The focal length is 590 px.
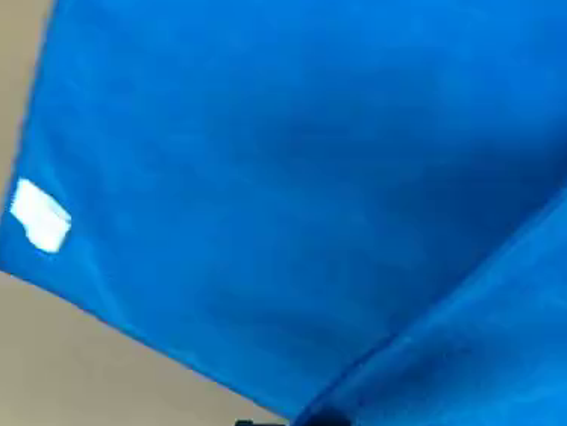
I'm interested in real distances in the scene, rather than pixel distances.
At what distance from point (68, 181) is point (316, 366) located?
15.2 centimetres

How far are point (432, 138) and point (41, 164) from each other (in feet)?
0.608

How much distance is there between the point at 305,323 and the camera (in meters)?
0.289

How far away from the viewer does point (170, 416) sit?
1.106 feet

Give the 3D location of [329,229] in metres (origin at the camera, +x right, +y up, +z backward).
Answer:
(0.022, -0.008, -0.269)

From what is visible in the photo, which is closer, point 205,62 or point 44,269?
point 205,62

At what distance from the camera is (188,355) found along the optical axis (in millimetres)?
314

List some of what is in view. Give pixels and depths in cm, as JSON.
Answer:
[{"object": "blue towel", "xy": [447, 200], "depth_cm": 25.2}]

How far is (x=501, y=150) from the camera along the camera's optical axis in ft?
0.787

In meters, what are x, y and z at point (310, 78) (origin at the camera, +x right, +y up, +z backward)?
(0.012, 0.056, -0.250)

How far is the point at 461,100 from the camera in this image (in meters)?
0.238

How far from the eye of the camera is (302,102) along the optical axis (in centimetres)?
25.4

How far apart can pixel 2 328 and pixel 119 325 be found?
7.6cm

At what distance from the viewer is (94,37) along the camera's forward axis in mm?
268

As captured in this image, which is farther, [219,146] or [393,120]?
[219,146]

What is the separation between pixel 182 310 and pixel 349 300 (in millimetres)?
87

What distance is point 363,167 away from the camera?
0.840 feet

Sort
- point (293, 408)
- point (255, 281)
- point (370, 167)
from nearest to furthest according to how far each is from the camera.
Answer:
point (370, 167) → point (255, 281) → point (293, 408)
